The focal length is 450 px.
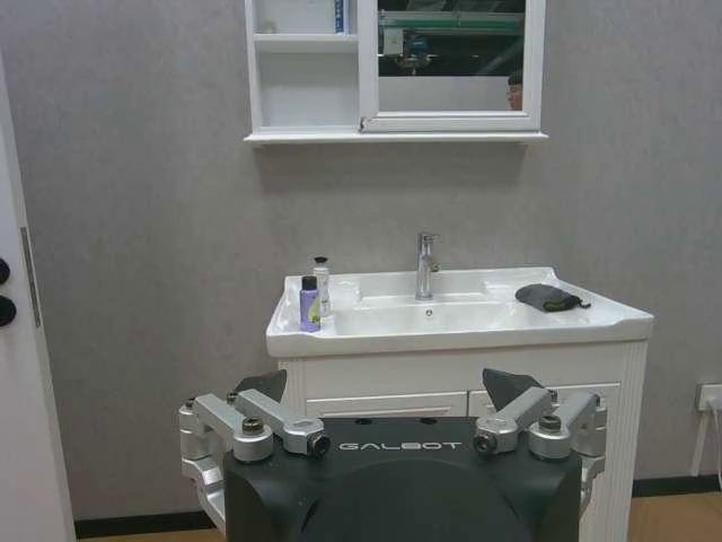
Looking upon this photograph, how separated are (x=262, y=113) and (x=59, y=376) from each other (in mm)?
965

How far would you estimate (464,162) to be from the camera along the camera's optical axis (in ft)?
4.225

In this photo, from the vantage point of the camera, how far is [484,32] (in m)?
1.146

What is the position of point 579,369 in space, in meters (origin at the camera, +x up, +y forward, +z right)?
(-0.196, 0.927, 0.454)

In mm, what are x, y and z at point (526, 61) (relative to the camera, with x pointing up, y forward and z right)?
(557, 1146, 424)

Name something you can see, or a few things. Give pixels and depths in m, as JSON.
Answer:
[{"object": "towel", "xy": [546, 297], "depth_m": 1.126}]

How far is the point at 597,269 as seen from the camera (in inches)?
54.45

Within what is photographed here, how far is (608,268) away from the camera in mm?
1385

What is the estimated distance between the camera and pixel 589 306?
1098 millimetres

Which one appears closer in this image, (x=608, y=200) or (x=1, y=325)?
(x=1, y=325)

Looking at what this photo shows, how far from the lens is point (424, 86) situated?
1165 mm

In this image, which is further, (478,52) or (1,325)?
(478,52)

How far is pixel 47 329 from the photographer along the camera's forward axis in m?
1.251

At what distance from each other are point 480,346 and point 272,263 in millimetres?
666

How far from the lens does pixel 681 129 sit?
1.324 m

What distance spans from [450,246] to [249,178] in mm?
614

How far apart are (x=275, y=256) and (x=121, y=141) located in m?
0.519
